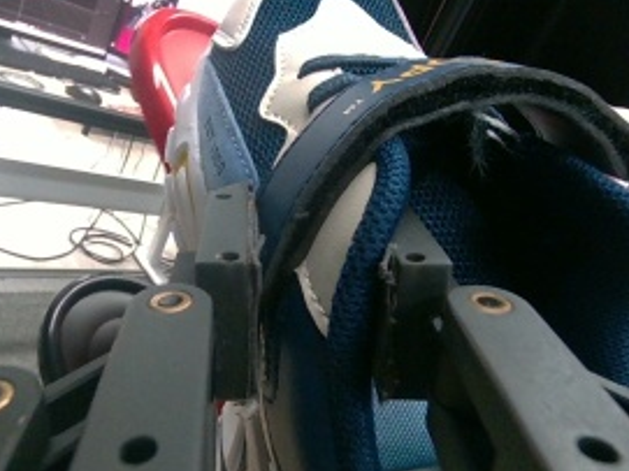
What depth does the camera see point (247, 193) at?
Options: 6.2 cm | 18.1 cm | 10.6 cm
10.6 cm
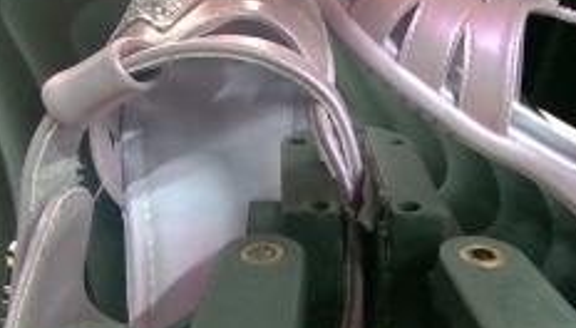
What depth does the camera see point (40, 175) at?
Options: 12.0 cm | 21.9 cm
12.0 cm
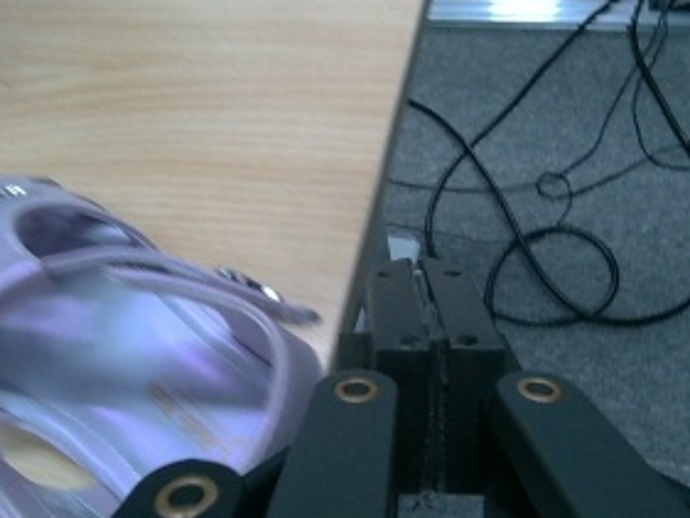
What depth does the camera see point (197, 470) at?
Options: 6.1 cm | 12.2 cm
6.1 cm
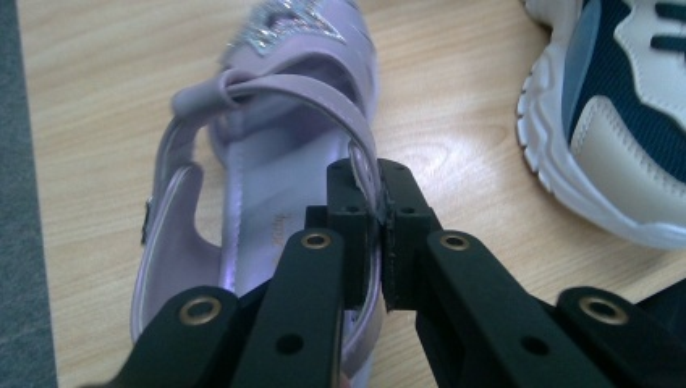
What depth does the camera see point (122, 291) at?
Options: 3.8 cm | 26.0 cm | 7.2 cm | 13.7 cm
13.7 cm
